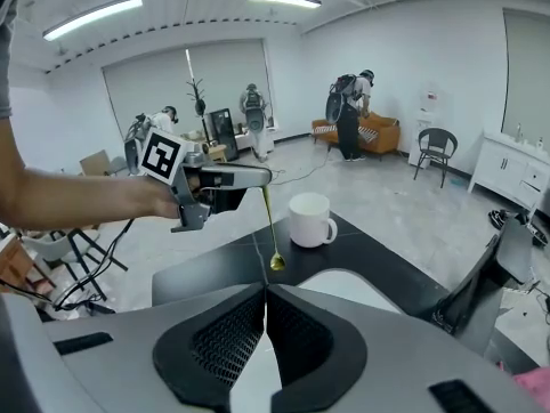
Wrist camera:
Q: Quick one: is the cup near x=309, y=220 under 0.051 metres wide?
A: No.
Q: how far away is the table near x=202, y=272 from the camera in this shot
Reply in plain English.
A: Roughly 0.337 metres from the viewpoint.
Q: What's the camera's distance to the cup near x=309, y=220? Reply in plain English.
A: About 0.317 metres.
Q: Give me the direct distance from the cup near x=309, y=220 to the table near x=202, y=272. Reply in plain English.
A: Close to 0.245 metres.
Q: What's the physical length of the cup near x=309, y=220? Reply in plain English.
A: It comes to about 0.115 metres.
